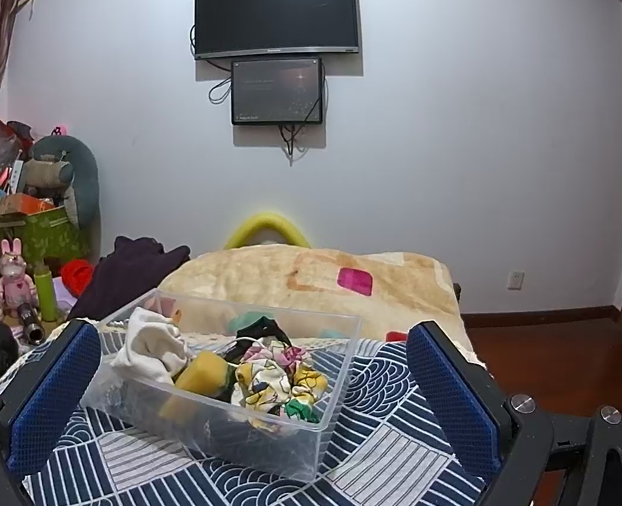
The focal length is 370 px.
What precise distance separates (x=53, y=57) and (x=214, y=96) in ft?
3.464

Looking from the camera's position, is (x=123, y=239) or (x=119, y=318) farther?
(x=123, y=239)

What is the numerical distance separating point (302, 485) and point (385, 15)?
1.687 meters

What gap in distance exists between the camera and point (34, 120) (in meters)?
1.579

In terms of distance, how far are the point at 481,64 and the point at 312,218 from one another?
108.2 centimetres

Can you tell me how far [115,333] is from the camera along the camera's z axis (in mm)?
339

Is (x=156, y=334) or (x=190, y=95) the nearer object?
(x=156, y=334)

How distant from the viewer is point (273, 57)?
1.398m

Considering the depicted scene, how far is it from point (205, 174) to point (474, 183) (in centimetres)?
125.6

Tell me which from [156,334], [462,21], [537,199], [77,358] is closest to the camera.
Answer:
[77,358]

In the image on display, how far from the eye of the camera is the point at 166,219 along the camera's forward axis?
1.714 m

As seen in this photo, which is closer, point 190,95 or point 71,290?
point 71,290

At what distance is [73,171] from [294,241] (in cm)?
115.4

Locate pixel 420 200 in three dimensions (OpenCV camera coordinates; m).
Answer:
(0.502, -0.227, 1.608)

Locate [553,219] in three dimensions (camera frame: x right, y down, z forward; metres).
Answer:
(1.258, -0.140, 1.581)

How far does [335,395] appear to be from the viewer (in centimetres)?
25.1

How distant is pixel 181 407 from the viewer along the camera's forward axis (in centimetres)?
25.7

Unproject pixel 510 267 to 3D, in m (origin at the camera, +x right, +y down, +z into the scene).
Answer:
(1.024, 0.089, 1.674)

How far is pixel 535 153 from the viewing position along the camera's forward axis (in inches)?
58.87

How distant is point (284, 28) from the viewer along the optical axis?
1.349 metres

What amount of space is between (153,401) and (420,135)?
1.533 meters

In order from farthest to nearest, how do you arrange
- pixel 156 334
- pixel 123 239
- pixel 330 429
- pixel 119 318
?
pixel 123 239
pixel 119 318
pixel 156 334
pixel 330 429

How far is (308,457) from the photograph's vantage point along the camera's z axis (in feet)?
0.766
